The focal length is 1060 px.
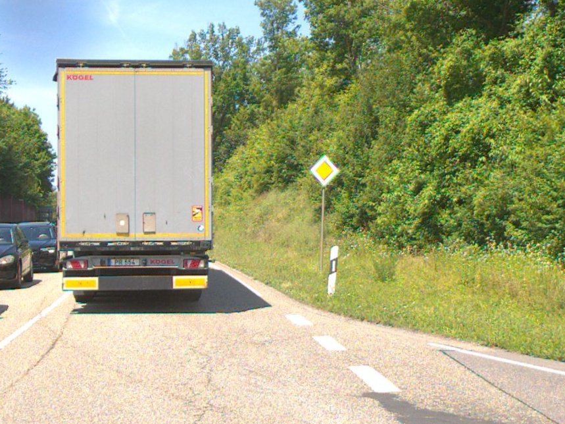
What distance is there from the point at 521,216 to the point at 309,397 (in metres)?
16.0

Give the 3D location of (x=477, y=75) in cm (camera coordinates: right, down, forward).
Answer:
(537, -359, 2961)

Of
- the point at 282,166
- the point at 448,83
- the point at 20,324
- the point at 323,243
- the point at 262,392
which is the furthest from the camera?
the point at 282,166

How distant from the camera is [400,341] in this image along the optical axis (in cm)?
1412

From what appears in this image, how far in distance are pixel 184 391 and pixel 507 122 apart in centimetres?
1954

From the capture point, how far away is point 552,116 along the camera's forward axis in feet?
85.6

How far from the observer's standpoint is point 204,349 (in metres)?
13.1

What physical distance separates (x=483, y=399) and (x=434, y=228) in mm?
19776

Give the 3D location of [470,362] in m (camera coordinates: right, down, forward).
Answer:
(2.12, 1.62, 12.12)

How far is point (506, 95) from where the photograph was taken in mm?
28081

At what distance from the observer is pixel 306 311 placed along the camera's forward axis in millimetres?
18692

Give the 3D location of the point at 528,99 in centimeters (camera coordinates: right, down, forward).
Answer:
(639, -279, 2800)

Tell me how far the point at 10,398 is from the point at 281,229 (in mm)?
35658

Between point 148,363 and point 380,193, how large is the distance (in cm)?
2309

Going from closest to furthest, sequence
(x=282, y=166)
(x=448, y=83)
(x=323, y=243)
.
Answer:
(x=448, y=83) < (x=323, y=243) < (x=282, y=166)

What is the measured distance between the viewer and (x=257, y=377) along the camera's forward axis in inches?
425

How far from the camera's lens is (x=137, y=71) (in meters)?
16.9

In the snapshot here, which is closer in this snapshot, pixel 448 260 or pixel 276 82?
pixel 448 260

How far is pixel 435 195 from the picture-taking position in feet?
94.1

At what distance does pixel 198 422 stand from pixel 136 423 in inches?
19.2

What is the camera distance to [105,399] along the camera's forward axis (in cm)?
930

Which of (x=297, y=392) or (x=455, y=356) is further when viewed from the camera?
(x=455, y=356)

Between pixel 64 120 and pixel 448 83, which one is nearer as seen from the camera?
pixel 64 120
